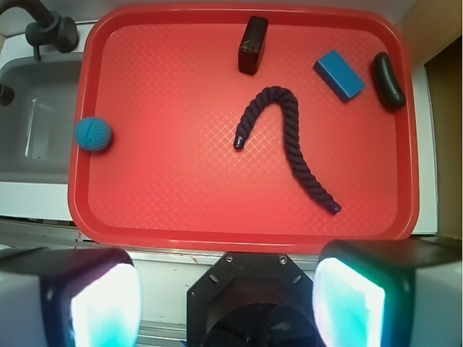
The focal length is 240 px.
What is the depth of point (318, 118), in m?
0.292
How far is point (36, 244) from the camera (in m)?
0.287
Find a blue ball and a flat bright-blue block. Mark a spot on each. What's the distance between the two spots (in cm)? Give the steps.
Blue ball: pixel (92, 134), depth ≈ 26.9 cm
Flat bright-blue block: pixel (339, 74), depth ≈ 28.1 cm
Difference in the image plane ≈ 30.1 cm
Depth difference = 28.1 - 26.9 = 1.2 cm
Total distance = √(difference in the image plane² + depth difference²) = √(30.1² + 1.2²) = 30.1 cm
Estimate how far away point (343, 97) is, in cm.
28.6
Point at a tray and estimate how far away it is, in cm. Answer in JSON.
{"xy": [181, 210], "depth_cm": 28.6}
